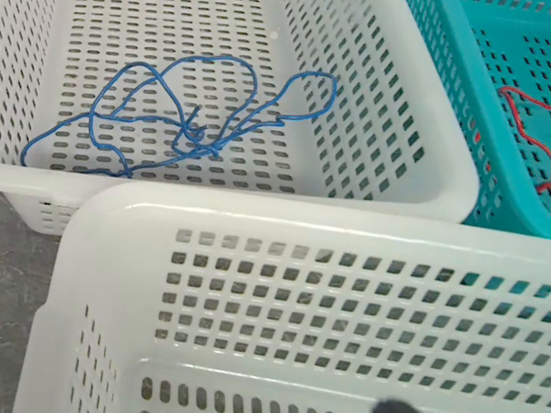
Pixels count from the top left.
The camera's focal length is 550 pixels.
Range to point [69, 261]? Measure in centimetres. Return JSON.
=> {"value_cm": 21.9}
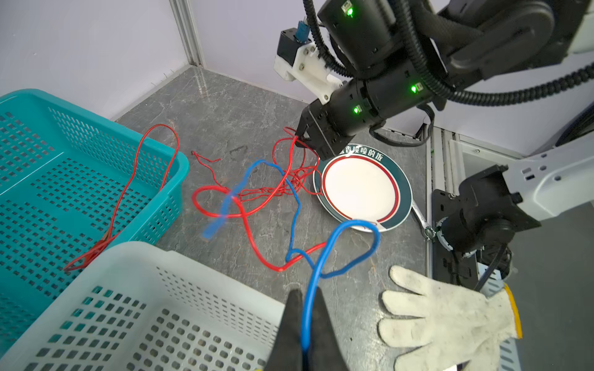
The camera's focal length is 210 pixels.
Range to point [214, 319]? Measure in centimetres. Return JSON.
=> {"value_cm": 26.9}
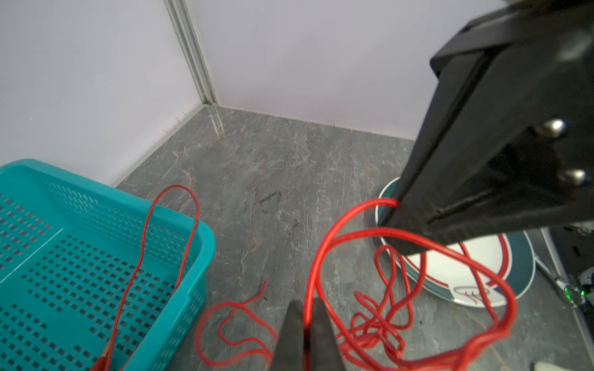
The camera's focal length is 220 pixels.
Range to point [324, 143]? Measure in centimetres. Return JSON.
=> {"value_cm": 47.9}
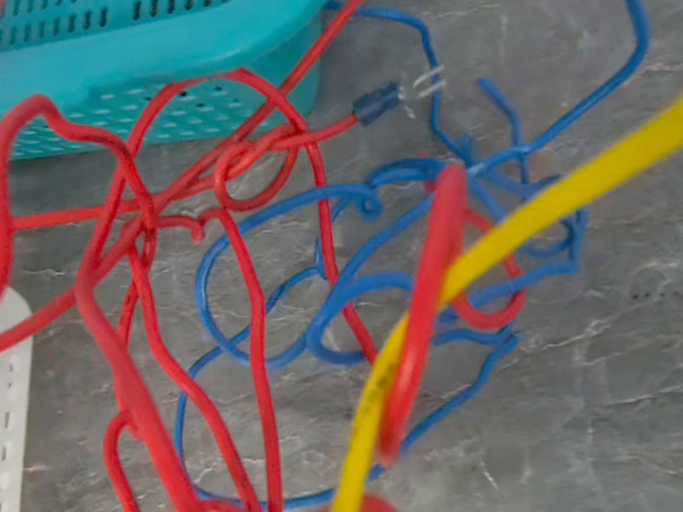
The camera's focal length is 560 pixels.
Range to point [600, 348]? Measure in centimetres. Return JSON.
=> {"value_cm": 18.9}
